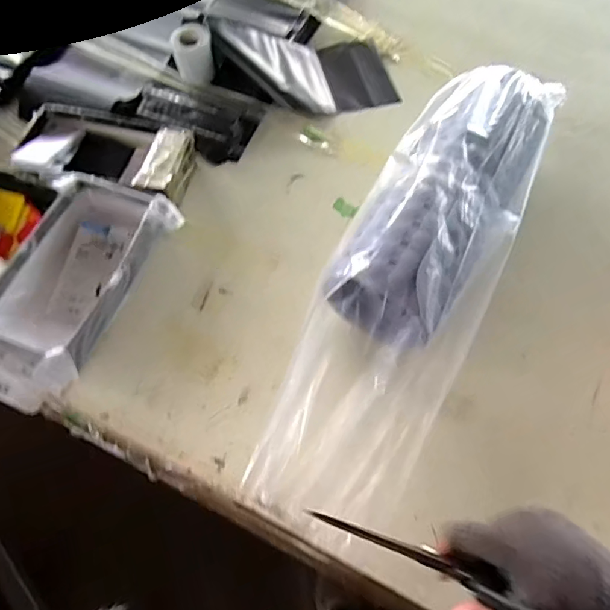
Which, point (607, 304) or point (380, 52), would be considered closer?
point (607, 304)

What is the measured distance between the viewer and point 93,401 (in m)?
0.52

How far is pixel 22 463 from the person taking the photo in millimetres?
1441

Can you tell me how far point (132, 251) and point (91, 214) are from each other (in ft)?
0.39

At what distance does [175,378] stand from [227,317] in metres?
0.09

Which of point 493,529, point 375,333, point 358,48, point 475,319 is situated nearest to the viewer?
point 493,529

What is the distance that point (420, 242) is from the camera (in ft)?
1.58

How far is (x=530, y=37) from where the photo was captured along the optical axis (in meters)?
0.78

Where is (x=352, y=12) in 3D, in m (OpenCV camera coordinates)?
(0.077, -0.467, 0.755)

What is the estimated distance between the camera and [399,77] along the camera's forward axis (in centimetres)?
73.7

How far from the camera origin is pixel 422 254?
0.47m

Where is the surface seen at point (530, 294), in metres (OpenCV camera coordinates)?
(0.282, -0.013, 0.591)

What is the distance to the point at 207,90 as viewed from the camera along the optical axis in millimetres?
682

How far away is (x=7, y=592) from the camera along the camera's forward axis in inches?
38.40

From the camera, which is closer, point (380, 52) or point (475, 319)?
point (475, 319)

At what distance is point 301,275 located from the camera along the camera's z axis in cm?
59.6

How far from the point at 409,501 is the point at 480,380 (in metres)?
0.16

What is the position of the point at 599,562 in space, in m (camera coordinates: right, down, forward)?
(0.198, 0.173, 0.317)

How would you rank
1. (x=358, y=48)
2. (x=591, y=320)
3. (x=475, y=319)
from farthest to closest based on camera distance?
(x=358, y=48) → (x=591, y=320) → (x=475, y=319)

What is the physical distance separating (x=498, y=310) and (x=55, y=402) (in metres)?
0.53

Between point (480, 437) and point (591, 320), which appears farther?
point (591, 320)

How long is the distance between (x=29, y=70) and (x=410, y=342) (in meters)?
0.65

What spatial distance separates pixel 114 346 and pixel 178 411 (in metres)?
0.11
